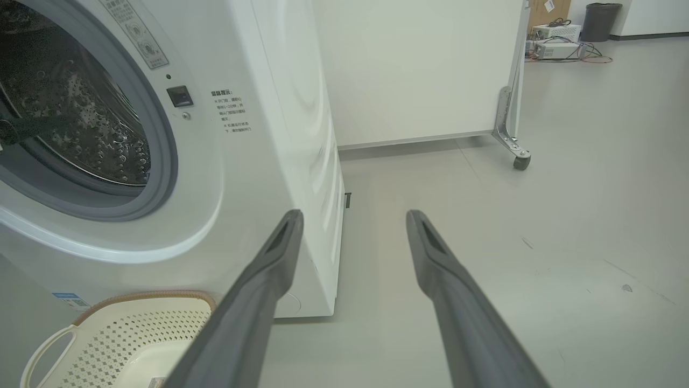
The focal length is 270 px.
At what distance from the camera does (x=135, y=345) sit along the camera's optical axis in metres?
0.541

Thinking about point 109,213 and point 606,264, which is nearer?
point 109,213

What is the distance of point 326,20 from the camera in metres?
0.776

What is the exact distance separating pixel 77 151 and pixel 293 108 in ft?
1.554

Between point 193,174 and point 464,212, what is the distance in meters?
0.705

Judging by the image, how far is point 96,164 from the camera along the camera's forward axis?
20.91 inches

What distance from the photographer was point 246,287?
7.3cm

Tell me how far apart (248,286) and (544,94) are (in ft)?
6.078

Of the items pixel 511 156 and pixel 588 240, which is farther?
pixel 511 156

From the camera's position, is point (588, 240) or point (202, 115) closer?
point (202, 115)

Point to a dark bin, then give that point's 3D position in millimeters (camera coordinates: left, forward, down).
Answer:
[597,21], at (-2474, 2428, -1893)

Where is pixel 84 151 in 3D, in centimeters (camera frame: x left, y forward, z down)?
(54.5, 52.6, -13.1)

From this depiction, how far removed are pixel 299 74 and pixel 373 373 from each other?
54.2 centimetres

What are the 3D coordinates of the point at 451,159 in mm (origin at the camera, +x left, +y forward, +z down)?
(-410, 1018, -213)

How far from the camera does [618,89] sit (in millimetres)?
1329

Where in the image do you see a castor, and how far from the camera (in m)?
(522,163), 0.868 m

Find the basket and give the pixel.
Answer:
(124, 329)

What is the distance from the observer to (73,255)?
443 millimetres

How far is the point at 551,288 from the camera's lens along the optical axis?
0.555m

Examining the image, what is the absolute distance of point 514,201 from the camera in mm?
782
